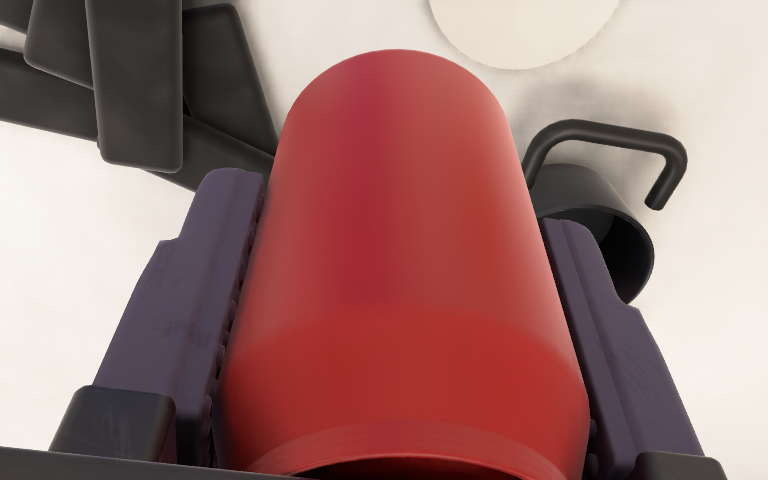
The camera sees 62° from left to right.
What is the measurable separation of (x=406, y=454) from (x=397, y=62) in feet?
0.27

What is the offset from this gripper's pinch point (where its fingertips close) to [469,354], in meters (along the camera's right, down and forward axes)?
(0.009, 0.007, -0.060)

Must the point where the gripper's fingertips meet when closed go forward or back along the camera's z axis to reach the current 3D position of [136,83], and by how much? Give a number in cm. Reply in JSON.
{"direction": "forward", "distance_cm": 16.0}

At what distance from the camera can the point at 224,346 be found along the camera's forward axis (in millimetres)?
87

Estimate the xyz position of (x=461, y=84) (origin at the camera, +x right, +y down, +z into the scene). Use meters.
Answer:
(0.015, -0.030, 0.123)

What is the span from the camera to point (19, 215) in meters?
0.38

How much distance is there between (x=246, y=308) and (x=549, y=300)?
0.135ft

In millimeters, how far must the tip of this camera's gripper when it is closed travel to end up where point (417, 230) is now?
48

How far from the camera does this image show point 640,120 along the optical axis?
34.2 centimetres

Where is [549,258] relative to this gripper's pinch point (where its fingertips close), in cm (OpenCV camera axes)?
(2.9, -0.2, -1.6)

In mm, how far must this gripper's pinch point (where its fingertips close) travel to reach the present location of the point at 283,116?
228

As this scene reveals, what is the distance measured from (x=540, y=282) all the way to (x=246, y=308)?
0.132 feet

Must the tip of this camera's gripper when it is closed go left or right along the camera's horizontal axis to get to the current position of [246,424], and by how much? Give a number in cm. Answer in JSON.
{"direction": "left", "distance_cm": 1.7}

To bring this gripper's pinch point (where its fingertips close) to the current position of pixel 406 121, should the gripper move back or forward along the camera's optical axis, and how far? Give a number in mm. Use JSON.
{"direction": "back", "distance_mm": 25}

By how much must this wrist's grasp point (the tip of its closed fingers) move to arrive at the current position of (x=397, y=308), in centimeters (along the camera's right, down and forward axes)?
(0.1, 0.2, -5.8)

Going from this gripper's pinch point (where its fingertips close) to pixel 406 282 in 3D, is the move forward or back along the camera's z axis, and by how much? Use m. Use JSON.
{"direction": "back", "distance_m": 0.055}

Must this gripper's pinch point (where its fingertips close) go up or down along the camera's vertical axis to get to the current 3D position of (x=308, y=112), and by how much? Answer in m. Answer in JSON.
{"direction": "up", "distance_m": 0.030}

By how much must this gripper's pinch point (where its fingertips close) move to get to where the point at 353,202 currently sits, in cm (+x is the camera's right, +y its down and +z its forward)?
(-0.5, -1.1, -4.1)

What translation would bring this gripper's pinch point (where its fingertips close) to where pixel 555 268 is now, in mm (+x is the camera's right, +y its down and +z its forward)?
(29, -1, -19)

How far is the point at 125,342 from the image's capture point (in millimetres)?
81
